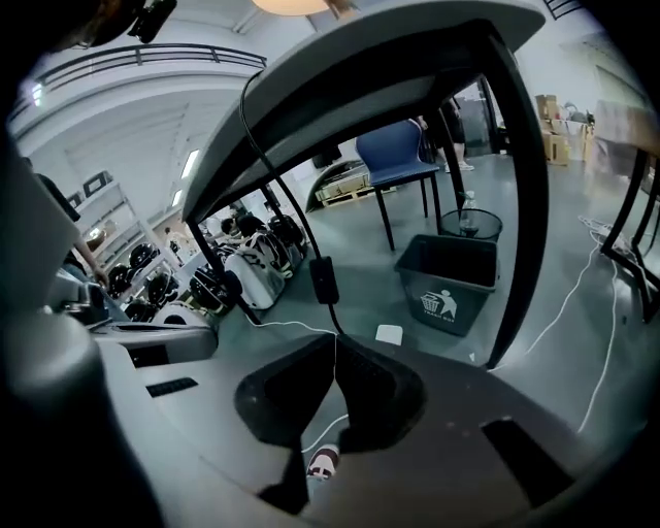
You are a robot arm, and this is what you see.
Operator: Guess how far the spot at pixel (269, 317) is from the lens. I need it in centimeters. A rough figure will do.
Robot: Looks like 92cm.
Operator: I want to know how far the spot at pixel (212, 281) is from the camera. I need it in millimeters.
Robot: Looks like 1107mm.
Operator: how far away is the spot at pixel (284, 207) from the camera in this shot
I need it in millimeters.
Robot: Depth: 3768mm.
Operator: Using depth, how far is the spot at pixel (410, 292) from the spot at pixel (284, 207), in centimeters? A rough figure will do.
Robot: The distance is about 391cm.
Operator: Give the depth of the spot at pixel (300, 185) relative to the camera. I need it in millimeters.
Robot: Around 3153mm.
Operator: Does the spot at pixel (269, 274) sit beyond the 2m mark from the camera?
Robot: No
